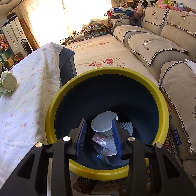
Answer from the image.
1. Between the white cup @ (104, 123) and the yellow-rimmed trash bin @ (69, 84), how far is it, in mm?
162 millimetres or so.
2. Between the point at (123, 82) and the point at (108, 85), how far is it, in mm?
42 millimetres or so.
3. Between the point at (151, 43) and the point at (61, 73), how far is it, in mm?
865 millimetres or so.
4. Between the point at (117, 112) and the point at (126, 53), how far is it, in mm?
1107 millimetres or so.
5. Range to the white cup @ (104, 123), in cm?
It's roughly 28.7 centimetres from the lens.
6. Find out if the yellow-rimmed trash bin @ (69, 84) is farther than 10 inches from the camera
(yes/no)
No.
